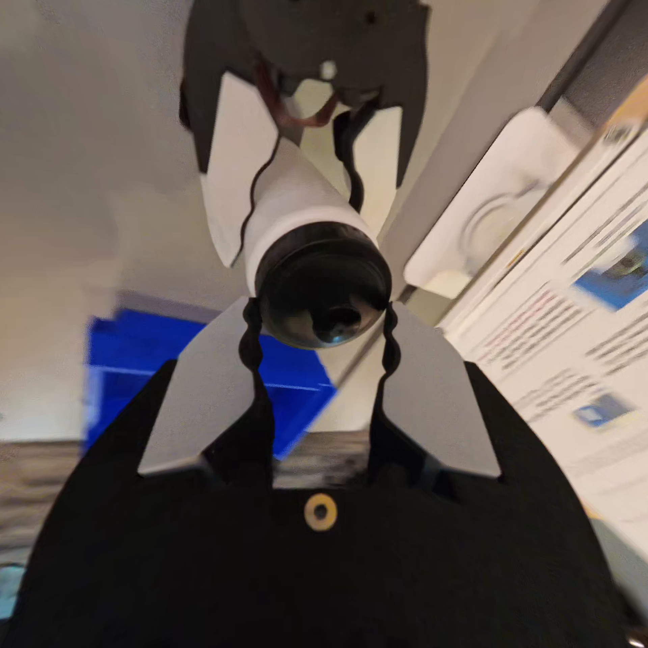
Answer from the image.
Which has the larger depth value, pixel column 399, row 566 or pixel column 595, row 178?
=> Pixel column 595, row 178
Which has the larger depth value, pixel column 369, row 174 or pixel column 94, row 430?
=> Pixel column 94, row 430
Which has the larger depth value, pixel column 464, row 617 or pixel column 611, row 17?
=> Pixel column 611, row 17
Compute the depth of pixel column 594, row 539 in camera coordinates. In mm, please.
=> About 49 mm
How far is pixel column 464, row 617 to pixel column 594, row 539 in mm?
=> About 31 mm
